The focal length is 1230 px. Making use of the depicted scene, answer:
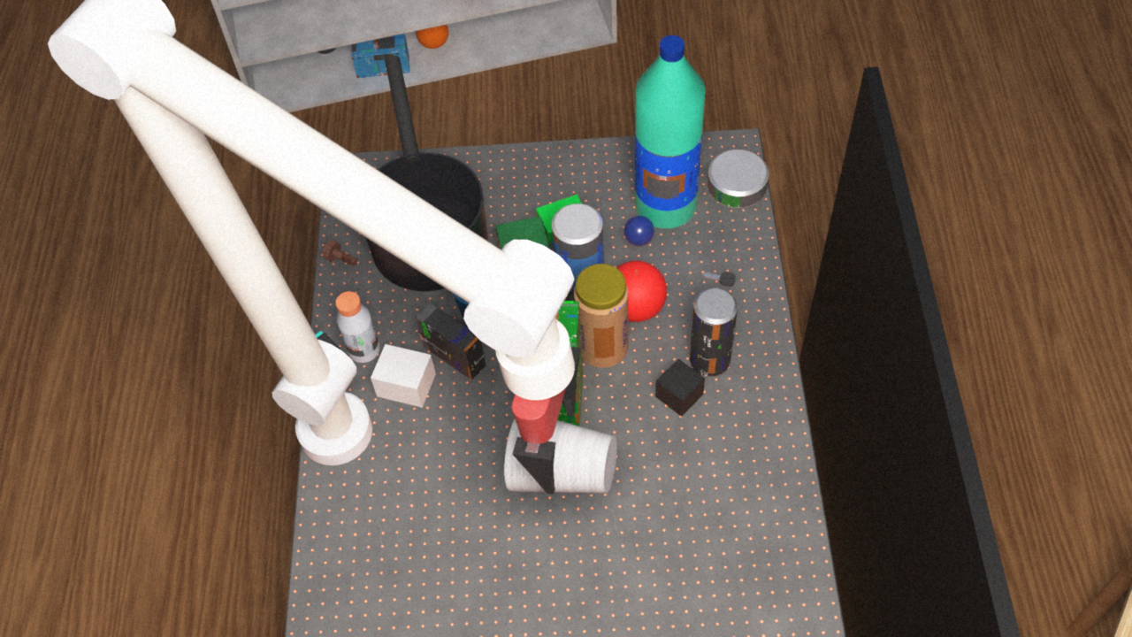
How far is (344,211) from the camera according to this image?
1044mm

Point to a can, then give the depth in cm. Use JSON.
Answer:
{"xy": [713, 332], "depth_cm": 150.5}

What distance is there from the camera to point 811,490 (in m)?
1.506

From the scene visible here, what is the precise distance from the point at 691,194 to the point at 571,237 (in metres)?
0.209

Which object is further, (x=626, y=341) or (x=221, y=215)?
(x=626, y=341)

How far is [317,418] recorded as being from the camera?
56.91 inches

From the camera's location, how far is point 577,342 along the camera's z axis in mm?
1471

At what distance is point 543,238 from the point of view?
168.4 cm

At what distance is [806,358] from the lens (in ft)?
7.678

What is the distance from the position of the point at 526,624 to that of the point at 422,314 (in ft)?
1.360

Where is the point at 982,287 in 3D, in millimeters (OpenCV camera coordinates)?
(858, -65, 2545)

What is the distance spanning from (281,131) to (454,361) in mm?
618

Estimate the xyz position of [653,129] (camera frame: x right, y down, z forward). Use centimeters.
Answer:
(11.2, -24.0, 156.9)

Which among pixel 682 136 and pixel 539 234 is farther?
pixel 539 234

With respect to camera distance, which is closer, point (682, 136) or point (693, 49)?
point (682, 136)

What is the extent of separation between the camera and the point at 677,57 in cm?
149.6

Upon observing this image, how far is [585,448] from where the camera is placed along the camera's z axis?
128.5 centimetres

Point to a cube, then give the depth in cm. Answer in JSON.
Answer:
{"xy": [679, 387], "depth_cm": 154.2}

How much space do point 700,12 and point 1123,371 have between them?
50.69 inches
